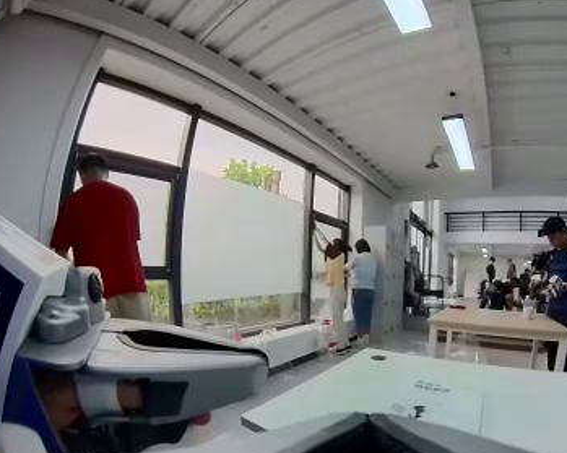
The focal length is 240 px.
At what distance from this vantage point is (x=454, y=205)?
463.2cm

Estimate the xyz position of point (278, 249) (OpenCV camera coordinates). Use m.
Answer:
(-0.064, 0.271, 3.071)

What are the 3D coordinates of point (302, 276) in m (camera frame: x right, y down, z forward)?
(0.243, 0.664, 3.283)

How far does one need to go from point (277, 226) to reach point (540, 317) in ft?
9.627

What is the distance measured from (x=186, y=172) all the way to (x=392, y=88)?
2046 millimetres

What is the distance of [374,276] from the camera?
3.330 meters

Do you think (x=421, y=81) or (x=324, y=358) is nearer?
(x=421, y=81)

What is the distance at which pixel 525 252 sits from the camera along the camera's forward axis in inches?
138.51

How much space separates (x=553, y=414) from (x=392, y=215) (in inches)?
190.74

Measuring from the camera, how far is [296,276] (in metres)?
3.228

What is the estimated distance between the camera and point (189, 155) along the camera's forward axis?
7.744ft

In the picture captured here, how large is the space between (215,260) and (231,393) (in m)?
2.469

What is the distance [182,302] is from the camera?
2.220m

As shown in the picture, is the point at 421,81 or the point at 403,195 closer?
the point at 421,81

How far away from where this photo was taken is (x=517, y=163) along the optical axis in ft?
8.626

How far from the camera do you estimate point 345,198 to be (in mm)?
4105

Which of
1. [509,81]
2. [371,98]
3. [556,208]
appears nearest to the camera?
[509,81]

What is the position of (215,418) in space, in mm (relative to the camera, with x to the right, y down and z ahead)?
(-628, 1376, 1571)

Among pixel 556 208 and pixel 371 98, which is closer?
pixel 371 98

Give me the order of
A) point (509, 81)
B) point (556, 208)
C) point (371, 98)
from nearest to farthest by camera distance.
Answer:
point (509, 81)
point (371, 98)
point (556, 208)

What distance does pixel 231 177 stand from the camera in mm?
2741

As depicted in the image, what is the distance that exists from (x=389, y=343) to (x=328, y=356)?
1.034 meters

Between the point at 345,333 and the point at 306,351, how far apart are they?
23.57 inches
